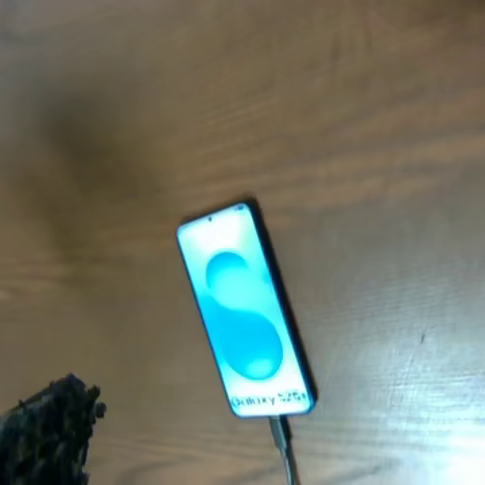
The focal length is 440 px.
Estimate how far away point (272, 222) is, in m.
0.314
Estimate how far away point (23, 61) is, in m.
0.409
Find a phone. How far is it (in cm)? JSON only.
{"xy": [236, 282], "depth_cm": 32.4}
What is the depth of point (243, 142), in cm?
31.6
